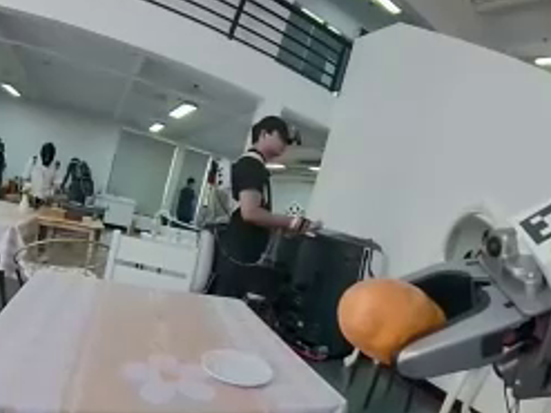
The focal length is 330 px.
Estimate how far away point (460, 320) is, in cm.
22.4
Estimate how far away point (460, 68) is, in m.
2.77
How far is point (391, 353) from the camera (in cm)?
22.7
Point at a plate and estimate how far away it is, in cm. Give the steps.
Pixel: (237, 371)
Edges: (201, 368), (273, 368)
Span in pixels = 273 − 201 = 72 px
Physical span ≈ 15.4 cm
Depth = focal length × physical span / span in pixels = 330 × 15.4 / 72 = 70.6 cm
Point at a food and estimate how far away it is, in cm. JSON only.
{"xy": [382, 318], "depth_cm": 22.5}
